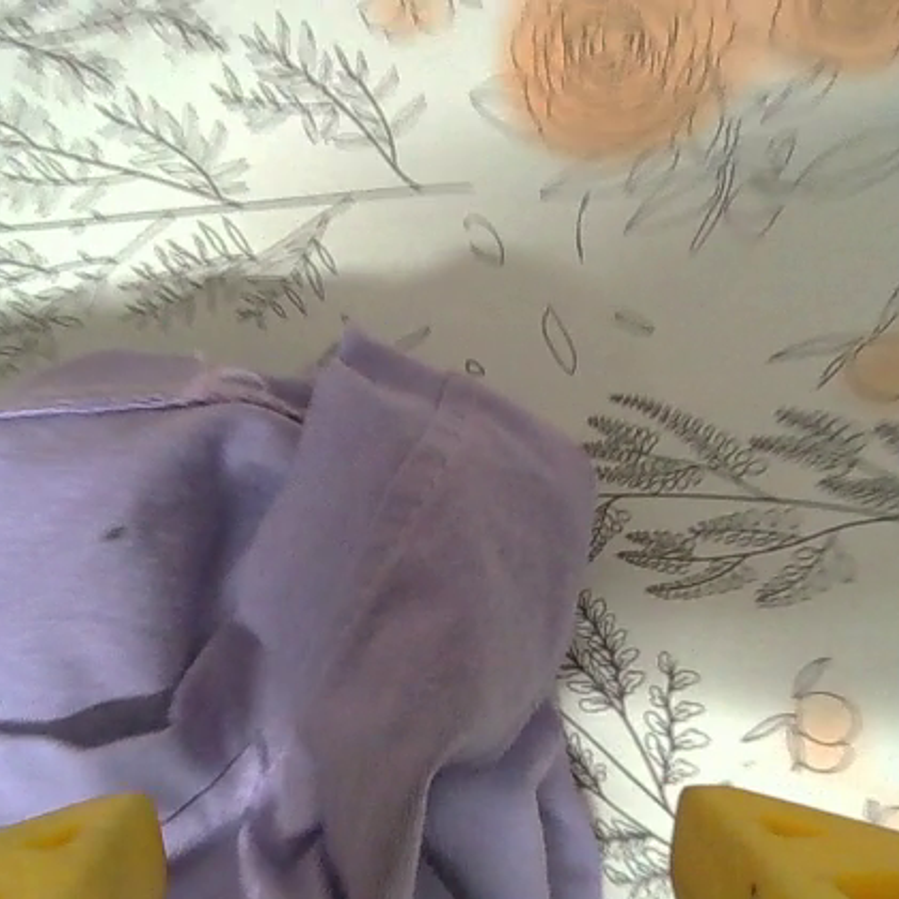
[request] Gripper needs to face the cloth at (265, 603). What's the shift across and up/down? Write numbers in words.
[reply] Left two centimetres, up one centimetre.
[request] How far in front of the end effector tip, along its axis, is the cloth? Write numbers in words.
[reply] Three centimetres.
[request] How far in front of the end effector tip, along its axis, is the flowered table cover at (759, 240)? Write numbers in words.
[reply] Eight centimetres.
